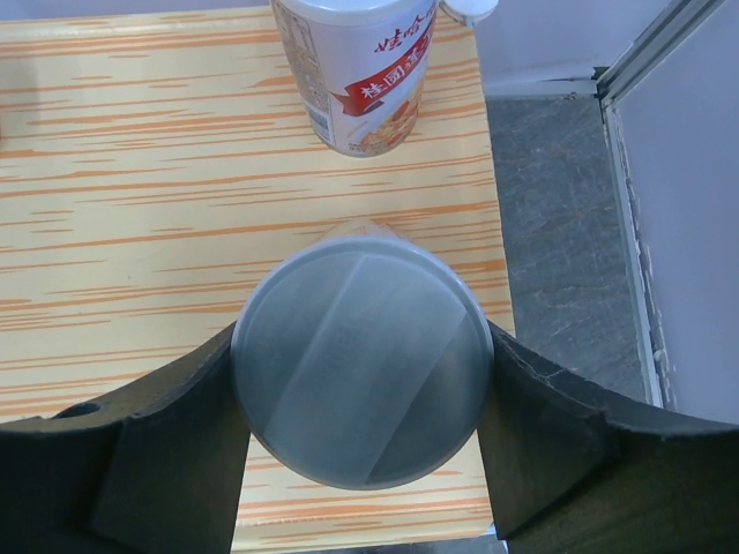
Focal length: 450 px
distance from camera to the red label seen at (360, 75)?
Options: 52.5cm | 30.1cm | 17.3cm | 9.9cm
17.3cm
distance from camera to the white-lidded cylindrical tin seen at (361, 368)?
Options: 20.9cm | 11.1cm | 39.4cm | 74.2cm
11.1cm
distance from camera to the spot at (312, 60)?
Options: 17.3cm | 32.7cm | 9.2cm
17.3cm
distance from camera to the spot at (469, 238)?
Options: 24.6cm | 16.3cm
24.6cm
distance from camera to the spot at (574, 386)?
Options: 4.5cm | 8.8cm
8.8cm
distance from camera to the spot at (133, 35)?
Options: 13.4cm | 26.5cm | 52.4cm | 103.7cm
26.5cm
